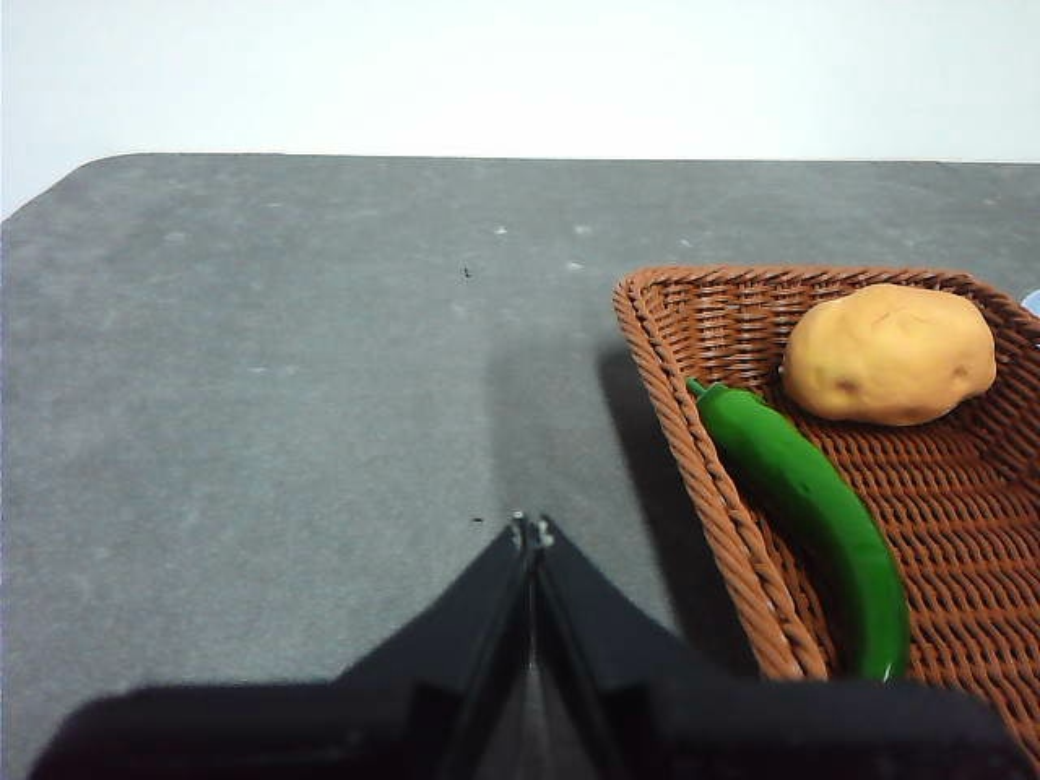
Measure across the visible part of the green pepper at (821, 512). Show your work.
Physical span ≈ 3.0 cm
Endpoints: (783, 534), (854, 494)
Apparent span = √((854 − 783)² + (534 − 494)²) = 81 px
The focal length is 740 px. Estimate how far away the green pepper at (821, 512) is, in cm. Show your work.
Distance from the camera = focal length × physical span ÷ apparent span = 740 × 3.0 ÷ 81 = 27.4 cm
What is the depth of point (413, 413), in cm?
36.2
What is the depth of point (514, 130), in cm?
73.2
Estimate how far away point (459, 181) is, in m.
0.67
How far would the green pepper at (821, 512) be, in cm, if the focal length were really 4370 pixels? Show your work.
Distance from the camera = focal length × physical span ÷ apparent span = 4370 × 3.0 ÷ 81 = 161.9 cm
